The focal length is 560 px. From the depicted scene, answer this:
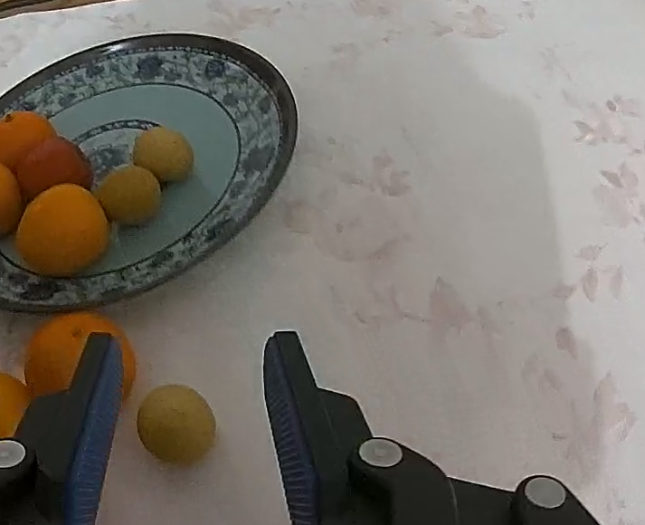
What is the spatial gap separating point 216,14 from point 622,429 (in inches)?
12.62

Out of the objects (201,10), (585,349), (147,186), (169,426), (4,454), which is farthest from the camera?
(201,10)

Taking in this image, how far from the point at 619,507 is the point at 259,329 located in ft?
0.444

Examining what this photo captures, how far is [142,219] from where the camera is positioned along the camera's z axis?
208 millimetres

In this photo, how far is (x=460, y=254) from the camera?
0.656 feet

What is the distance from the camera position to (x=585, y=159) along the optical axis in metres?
0.220

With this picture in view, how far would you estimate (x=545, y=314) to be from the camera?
0.600 feet

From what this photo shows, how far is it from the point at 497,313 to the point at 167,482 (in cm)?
12.0

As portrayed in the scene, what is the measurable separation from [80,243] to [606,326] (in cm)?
18.8

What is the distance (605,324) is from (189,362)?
0.145 metres

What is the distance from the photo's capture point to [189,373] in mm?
180

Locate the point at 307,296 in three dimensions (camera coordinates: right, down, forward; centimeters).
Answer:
(-0.5, 1.2, 19.6)

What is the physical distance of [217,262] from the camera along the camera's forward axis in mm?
206

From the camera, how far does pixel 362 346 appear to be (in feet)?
0.600

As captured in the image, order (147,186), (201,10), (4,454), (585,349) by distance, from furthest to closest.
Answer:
(201,10) > (147,186) > (585,349) > (4,454)

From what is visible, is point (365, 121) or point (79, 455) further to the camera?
point (365, 121)

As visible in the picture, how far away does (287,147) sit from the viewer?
21.4 centimetres

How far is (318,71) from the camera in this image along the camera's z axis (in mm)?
272

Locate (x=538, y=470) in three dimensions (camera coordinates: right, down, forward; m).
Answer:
(0.068, 0.063, 0.152)

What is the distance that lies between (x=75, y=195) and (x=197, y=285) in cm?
5.6

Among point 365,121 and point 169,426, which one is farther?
point 365,121

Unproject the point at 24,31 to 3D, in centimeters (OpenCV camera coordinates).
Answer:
(-22.1, -17.6, 35.3)

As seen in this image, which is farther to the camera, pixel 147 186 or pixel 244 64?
pixel 244 64
